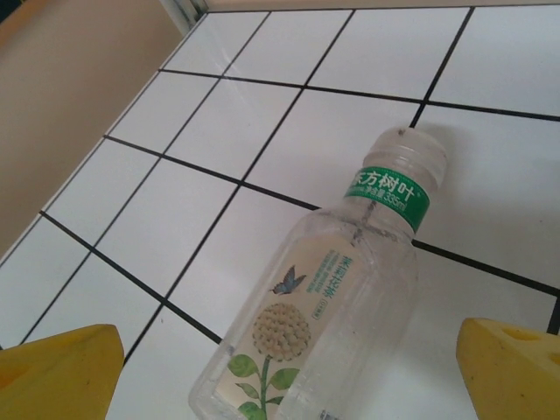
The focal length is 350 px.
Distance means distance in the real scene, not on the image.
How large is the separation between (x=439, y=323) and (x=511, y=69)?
0.173 meters

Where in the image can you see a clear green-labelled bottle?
(324, 306)

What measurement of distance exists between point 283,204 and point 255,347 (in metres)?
0.120

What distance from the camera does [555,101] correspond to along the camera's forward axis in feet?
0.656

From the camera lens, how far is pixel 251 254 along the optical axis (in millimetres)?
227

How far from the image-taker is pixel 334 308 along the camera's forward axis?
0.136 metres

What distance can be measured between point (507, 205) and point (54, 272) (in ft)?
1.101

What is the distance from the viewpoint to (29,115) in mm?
371

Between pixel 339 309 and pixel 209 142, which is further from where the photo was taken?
pixel 209 142

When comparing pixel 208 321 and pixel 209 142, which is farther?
pixel 209 142

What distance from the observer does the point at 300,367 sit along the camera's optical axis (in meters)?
0.129

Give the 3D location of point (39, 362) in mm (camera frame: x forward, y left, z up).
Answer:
(69, 49, -30)

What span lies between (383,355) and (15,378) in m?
0.150

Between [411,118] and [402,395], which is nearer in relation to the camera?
[402,395]

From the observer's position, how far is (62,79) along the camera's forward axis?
15.24 inches

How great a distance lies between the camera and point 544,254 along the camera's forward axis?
0.164 m

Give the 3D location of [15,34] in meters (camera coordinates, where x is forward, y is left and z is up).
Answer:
(0.348, 0.268, 0.181)

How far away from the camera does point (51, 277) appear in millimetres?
290
